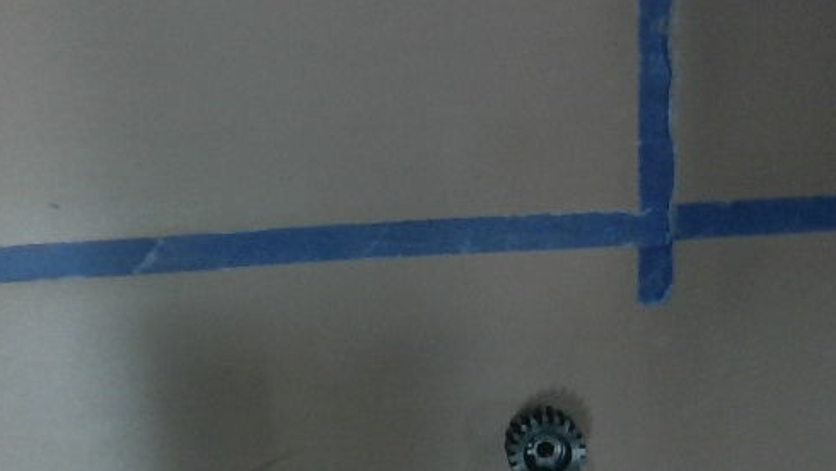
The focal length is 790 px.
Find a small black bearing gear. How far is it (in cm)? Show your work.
Pixel: (545, 441)
Opposite edges: (513, 467), (577, 425)
Size in the image = √((577 - 513)² + (467 - 425)²) = 77 px
Actual size ≈ 2.2 cm
Depth = focal length × actual size / size in the image = 790 × 2.2 / 77 = 22.6 cm
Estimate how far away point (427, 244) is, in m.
0.218
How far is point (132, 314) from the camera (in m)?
0.221
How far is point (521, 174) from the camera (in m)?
0.215
